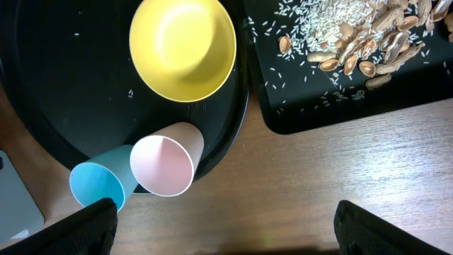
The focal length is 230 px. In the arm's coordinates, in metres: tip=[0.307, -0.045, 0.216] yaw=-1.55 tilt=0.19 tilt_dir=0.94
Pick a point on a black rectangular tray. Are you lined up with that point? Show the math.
Black rectangular tray: at (420, 85)
Where the gripper would land: (251, 102)
Offset right in the picture ≈ 0.192 m
Offset up in the picture ≈ 0.029 m
Picture right, in the arm's axes = (cos(yaw), sin(yaw)) = (cos(-1.55), sin(-1.55)) = (0.021, -1.000)
Picture up, in the arm's axes = (-sin(yaw), cos(yaw)) = (1.000, 0.021)
Move = offset right × picture right + offset up × picture up = 0.192 × (0.021, -1.000) + 0.029 × (1.000, 0.021) = (0.033, -0.191) m
Goal = tip + move = (0.307, -0.045) + (0.033, -0.191) = (0.340, -0.236) m
Distance to move = √(0.033² + (-0.191)²) = 0.194 m
Lined up (within 0.02 m)? 0.194 ≥ 0.02, so no
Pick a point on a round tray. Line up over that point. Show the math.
Round tray: at (88, 108)
Where the gripper would land: (251, 102)
Offset right in the picture ≈ -0.246 m
Offset up in the picture ≈ -0.018 m
Picture right, in the arm's axes = (cos(yaw), sin(yaw)) = (cos(-1.55), sin(-1.55)) = (0.021, -1.000)
Picture up, in the arm's axes = (-sin(yaw), cos(yaw)) = (1.000, 0.021)
Move = offset right × picture right + offset up × picture up = -0.246 × (0.021, -1.000) + (-0.018) × (1.000, 0.021) = (-0.023, 0.246) m
Goal = tip + move = (0.307, -0.045) + (-0.023, 0.246) = (0.284, 0.201) m
Distance to move = √((-0.023)² + 0.246²) = 0.247 m
Lined up already (within 0.02 m)? 0.247 ≥ 0.02, so no
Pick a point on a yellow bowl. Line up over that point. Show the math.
Yellow bowl: at (181, 36)
Where the gripper would land: (251, 102)
Offset right in the picture ≈ -0.089 m
Offset up in the picture ≈ 0.083 m
Picture right, in the arm's axes = (cos(yaw), sin(yaw)) = (cos(-1.55), sin(-1.55)) = (0.021, -1.000)
Picture up, in the arm's axes = (-sin(yaw), cos(yaw)) = (1.000, 0.021)
Move = offset right × picture right + offset up × picture up = -0.089 × (0.021, -1.000) + 0.083 × (1.000, 0.021) = (0.081, 0.091) m
Goal = tip + move = (0.307, -0.045) + (0.081, 0.091) = (0.388, 0.046) m
Distance to move = √(0.081² + 0.091²) = 0.122 m
Lined up already (within 0.02 m)? 0.122 ≥ 0.02, so no
